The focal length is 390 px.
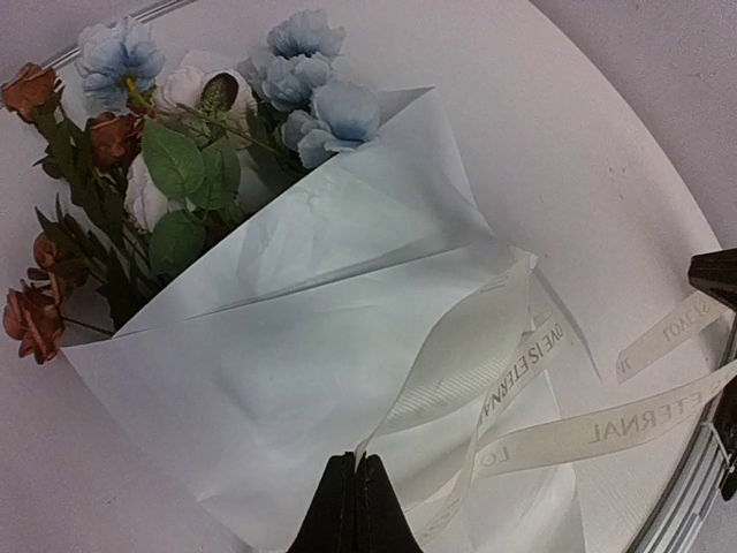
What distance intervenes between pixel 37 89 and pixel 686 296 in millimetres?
656

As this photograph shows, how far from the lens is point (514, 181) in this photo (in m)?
0.328

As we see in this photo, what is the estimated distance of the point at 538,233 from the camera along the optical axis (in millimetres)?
318

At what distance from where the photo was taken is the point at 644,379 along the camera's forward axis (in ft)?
1.008

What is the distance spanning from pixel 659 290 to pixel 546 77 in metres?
0.277

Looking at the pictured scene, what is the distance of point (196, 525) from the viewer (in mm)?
199

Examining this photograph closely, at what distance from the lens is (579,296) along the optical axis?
311mm

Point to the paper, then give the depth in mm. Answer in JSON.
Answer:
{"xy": [289, 346], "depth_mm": 197}

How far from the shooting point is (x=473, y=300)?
220mm

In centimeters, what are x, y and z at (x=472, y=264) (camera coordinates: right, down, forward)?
(7.0, -0.3, 23.4)

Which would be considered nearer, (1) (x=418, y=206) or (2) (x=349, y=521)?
(2) (x=349, y=521)

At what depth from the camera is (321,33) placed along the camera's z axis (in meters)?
0.247

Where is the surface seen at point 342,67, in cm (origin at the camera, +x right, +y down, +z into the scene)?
(-1.5, -18.2, 32.2)

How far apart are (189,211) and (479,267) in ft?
0.587

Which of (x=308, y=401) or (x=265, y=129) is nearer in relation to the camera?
(x=308, y=401)

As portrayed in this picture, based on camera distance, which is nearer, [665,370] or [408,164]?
[408,164]

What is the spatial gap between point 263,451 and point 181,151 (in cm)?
17.0

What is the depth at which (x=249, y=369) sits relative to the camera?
189mm
